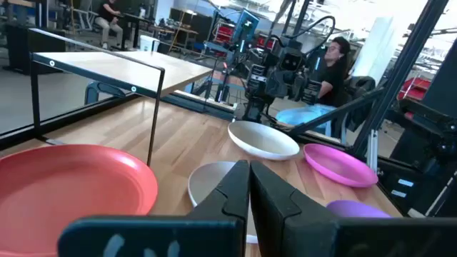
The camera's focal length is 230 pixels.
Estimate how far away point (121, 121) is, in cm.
55.2
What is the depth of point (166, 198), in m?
0.35
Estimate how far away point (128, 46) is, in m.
4.47
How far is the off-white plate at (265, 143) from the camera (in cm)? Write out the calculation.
Physical span ≈ 19.0 cm
Edge pixels: (228, 131), (298, 152)
Apparent span = √((298 − 228)² + (152 − 131)²) = 73 px
Distance = focal length × physical span ÷ apparent span = 230 × 19.0 ÷ 73 = 59.9 cm
